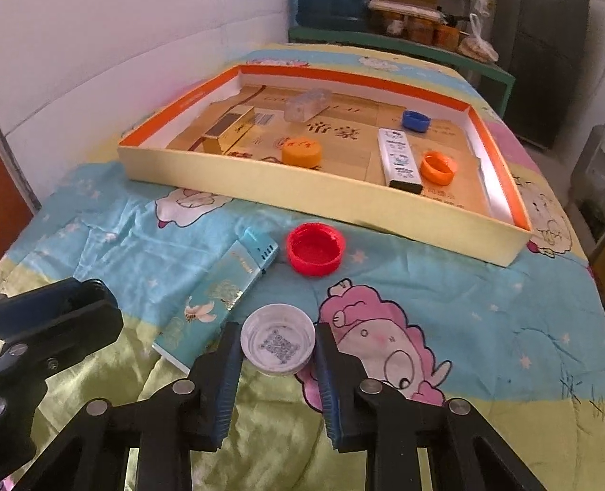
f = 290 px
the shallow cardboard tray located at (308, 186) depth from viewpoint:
17 cm
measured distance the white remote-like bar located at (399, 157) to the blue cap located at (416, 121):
9 cm
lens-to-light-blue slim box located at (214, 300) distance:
13 cm
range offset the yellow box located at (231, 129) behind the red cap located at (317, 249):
6 cm
